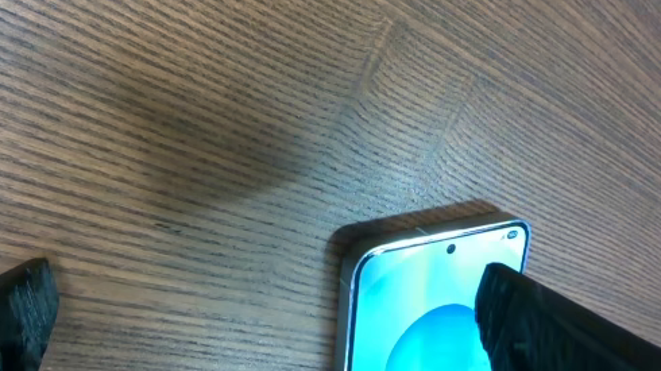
To be in line with the phone, the fingertips should slide 4 cm to the right.
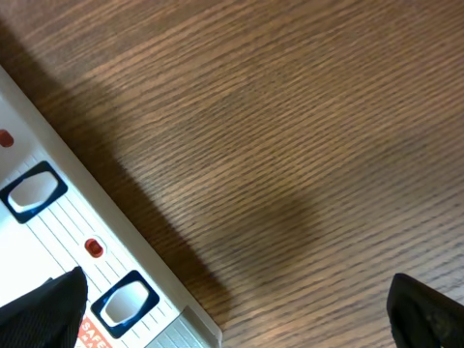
To be in line with the switch at pixel (x=33, y=189), the fingertips should slide 8 cm to the left.
